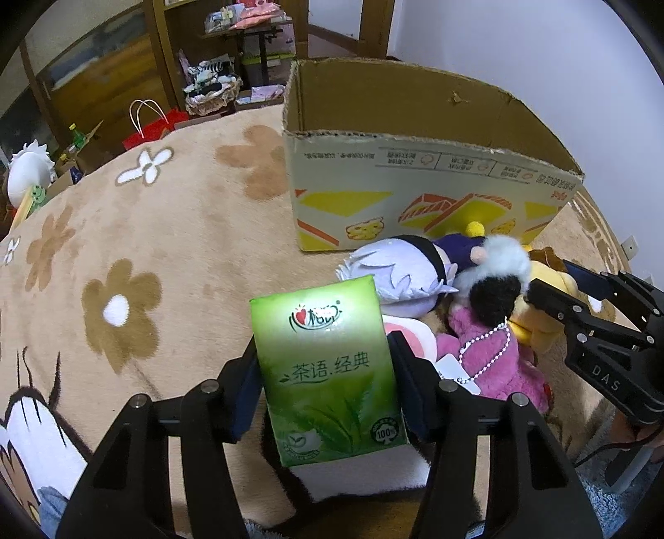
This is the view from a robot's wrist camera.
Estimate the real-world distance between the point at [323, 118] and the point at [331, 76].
Close to 0.050 m.
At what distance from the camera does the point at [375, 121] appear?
Estimated at 0.234 m.
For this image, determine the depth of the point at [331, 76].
Roughly 0.186 m.
